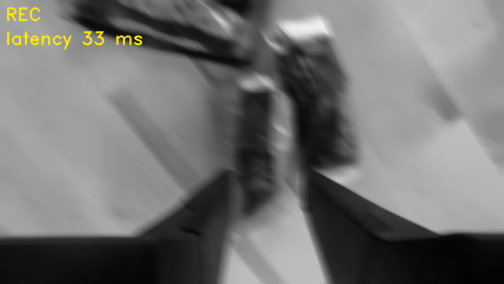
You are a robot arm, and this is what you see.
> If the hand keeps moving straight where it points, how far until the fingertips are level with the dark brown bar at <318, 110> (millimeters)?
13mm
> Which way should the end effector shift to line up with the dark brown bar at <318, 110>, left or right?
right
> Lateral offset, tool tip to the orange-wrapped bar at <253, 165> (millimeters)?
9mm to the left
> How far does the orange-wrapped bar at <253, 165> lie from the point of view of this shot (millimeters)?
107mm
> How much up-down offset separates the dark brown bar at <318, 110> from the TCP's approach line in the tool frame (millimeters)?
29mm up
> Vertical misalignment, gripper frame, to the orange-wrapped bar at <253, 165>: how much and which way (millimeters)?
9mm up
